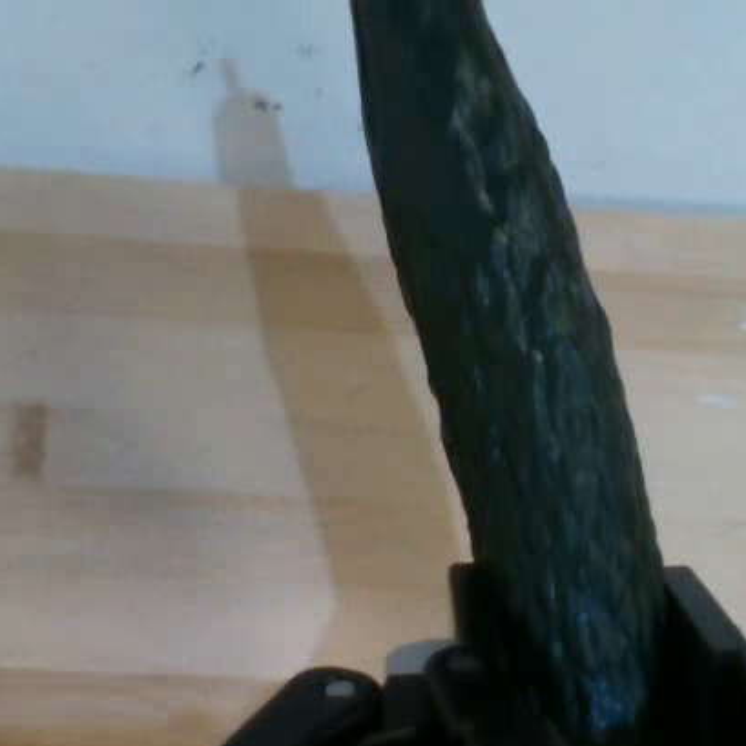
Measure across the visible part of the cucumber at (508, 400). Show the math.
Actual size ≈ 2.8 cm
Endpoints: (440, 419), (618, 372)
Apparent size = √((618 - 440)² + (419 - 372)²) = 184 px
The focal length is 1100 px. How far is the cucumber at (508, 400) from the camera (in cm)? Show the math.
Depth = focal length · actual size / apparent size = 1100 · 2.8 / 184 = 16.7 cm
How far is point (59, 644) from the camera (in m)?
0.279
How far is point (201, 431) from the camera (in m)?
0.299
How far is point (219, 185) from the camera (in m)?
0.322
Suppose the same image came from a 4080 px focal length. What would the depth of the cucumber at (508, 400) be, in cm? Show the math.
Depth = focal length · actual size / apparent size = 4080 · 2.8 / 184 = 62.1 cm
